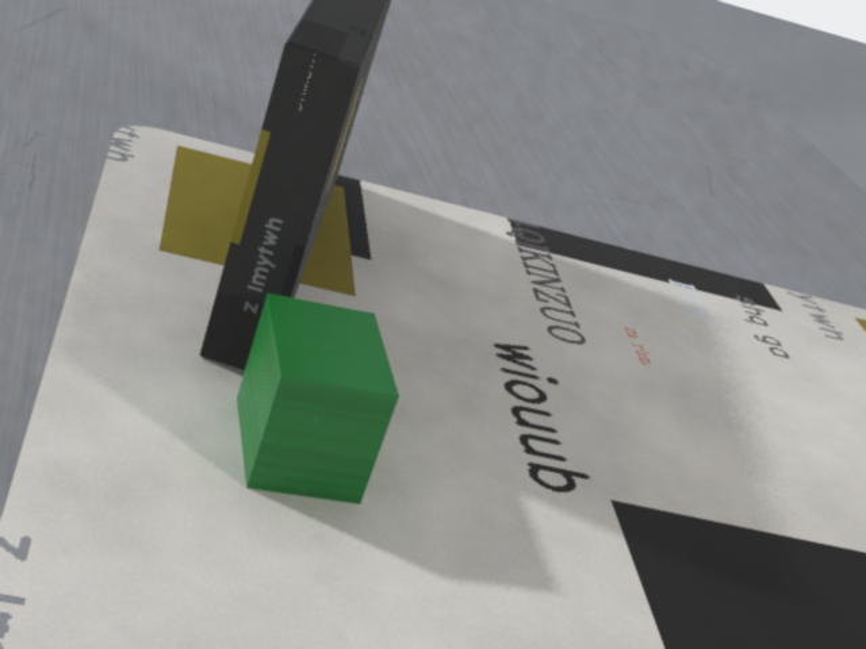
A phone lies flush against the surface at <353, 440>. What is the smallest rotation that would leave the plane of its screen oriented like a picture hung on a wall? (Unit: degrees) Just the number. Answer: 0
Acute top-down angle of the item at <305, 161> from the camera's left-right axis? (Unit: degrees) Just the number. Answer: 87
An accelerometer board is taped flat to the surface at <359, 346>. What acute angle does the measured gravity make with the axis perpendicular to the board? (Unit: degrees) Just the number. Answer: 0
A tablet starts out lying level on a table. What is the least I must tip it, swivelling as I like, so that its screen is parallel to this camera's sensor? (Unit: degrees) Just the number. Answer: 64
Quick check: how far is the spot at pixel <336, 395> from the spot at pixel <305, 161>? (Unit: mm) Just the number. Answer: 63
